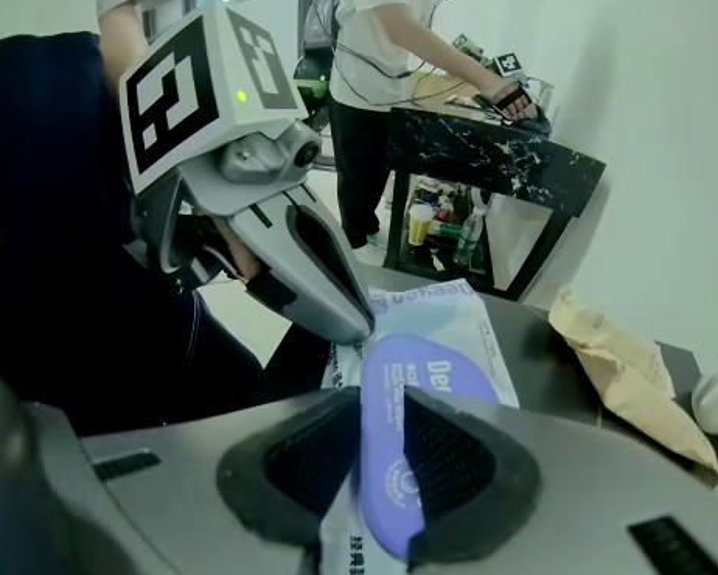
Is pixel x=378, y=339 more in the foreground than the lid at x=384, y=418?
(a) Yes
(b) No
b

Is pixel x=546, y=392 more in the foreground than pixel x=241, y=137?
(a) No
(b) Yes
a

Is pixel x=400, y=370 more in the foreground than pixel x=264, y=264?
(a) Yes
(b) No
b

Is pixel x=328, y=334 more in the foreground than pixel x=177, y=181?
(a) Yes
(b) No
b

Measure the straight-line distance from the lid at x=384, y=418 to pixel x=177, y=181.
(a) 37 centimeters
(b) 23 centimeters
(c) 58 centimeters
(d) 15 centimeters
d

